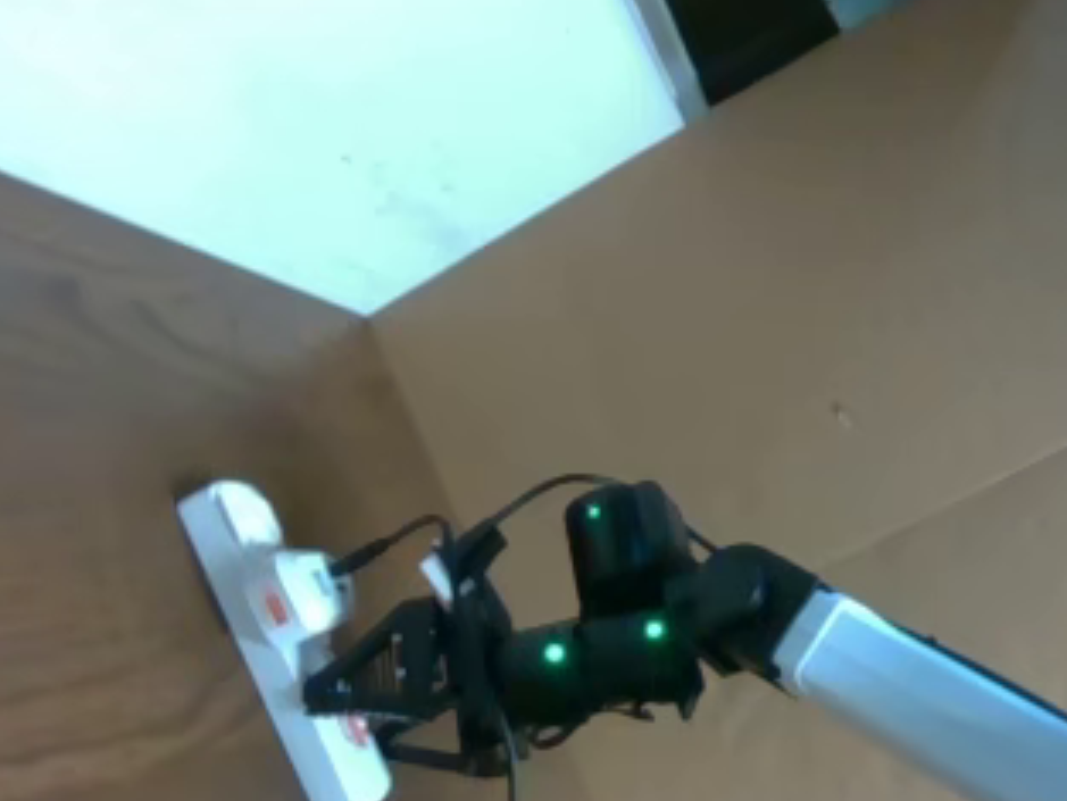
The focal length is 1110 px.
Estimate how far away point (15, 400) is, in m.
0.55
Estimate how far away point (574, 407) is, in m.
1.03
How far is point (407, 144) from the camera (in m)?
0.82
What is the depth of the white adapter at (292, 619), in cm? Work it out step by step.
Physical size ~ 20.3 cm
Edges: (227, 481), (377, 798)
Size in pixels = sqrt((377 - 227)**2 + (798 - 481)**2) = 351 px
Distance = focal length * physical size / size in pixels = 1110 * 20.3 / 351 = 64.2 cm
